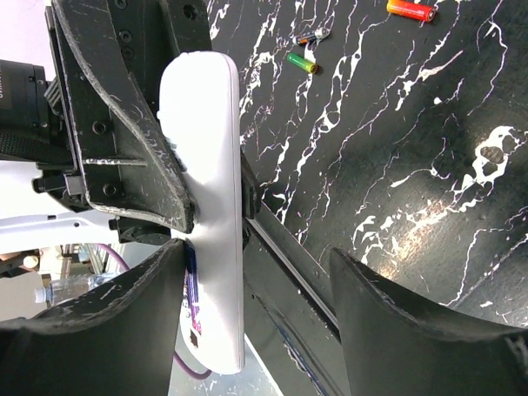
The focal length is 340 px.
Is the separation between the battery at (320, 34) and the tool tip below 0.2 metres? No.
